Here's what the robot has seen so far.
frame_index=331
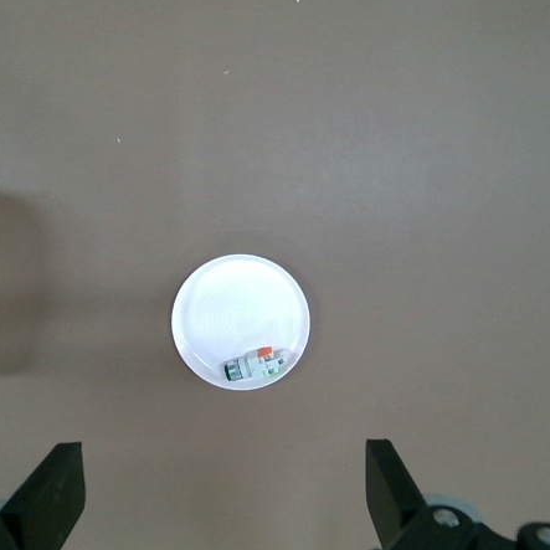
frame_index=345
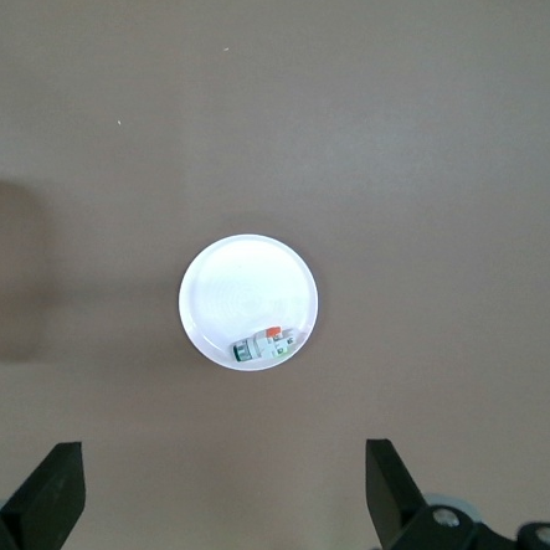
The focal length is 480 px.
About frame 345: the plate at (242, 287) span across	19 cm
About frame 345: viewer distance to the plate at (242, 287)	65 cm
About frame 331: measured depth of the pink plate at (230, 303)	66 cm
